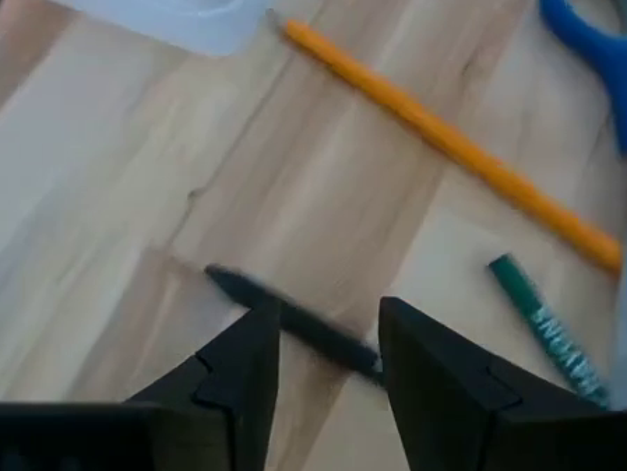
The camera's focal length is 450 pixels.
How far into the scene is the dark pen at (295, 326), counting from the camera in inches? Roughly is fine. Just the number.
Answer:
6
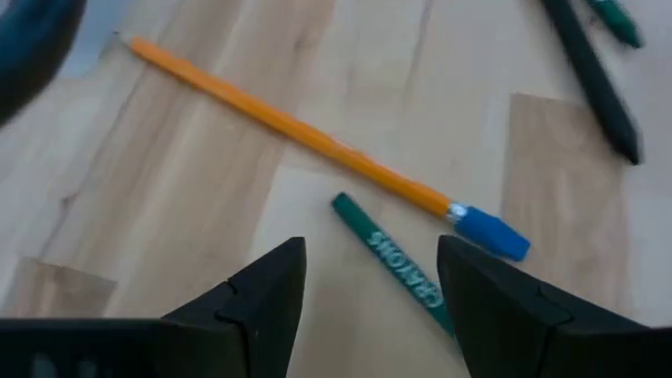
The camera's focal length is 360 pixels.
How far into the scene is the crayon at (393, 264), counting from the camera in inches? Roughly is fine. Just the number.
Answer:
5
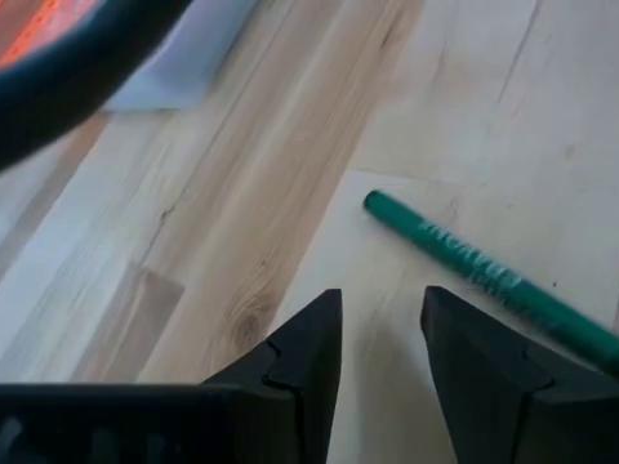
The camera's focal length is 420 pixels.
How far into the scene is the point at (164, 273), counting from the camera in inches? Roughly is fine. Just the number.
Answer:
7
